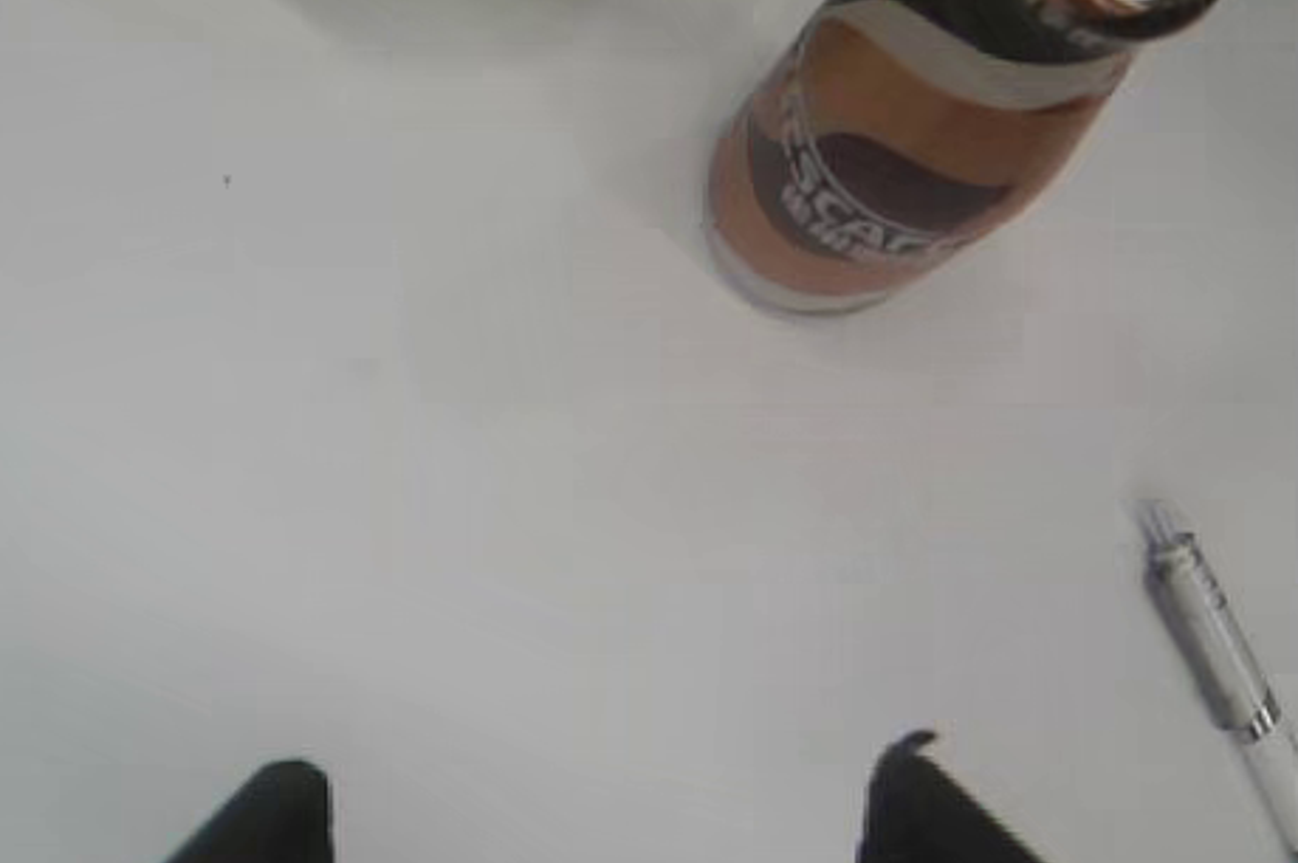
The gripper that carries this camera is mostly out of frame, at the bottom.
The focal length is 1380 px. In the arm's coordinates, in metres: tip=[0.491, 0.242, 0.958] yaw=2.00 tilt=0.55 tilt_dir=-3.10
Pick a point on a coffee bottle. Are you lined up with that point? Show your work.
Coffee bottle: pixel (941, 88)
Where the gripper would land: (386, 753)
Gap right in the picture ≈ 0.083 m
Gap up in the picture ≈ 0.119 m
Picture right, in the arm's axes = (cos(yaw), sin(yaw)) = (cos(2.00), sin(2.00)) = (-0.416, 0.909)
Picture up, in the arm's axes = (-sin(yaw), cos(yaw)) = (-0.909, -0.416)
Move = gap right × picture right + gap up × picture up = 0.083 × (-0.416, 0.909) + 0.119 × (-0.909, -0.416) = (-0.143, 0.026) m
Goal = tip + move = (0.491, 0.242) + (-0.143, 0.026) = (0.348, 0.268) m
Distance to move = √((-0.143)² + 0.026²) = 0.145 m
Lined up (within 0.02 m)? 0.145 ≥ 0.02, so no
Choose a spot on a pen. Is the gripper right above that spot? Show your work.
Pen: pixel (1189, 596)
Where the gripper would land: (386, 753)
Gap right in the picture ≈ 0.196 m
Gap up in the picture ≈ 0.039 m
Picture right, in the arm's axes = (cos(yaw), sin(yaw)) = (cos(2.00), sin(2.00)) = (-0.416, 0.909)
Picture up, in the arm's axes = (-sin(yaw), cos(yaw)) = (-0.909, -0.416)
Move = gap right × picture right + gap up × picture up = 0.196 × (-0.416, 0.909) + 0.039 × (-0.909, -0.416) = (-0.117, 0.162) m
Goal = tip + move = (0.491, 0.242) + (-0.117, 0.162) = (0.374, 0.404) m
Distance to move = √((-0.117)² + 0.162²) = 0.200 m
Lined up (within 0.02 m)? 0.200 ≥ 0.02, so no
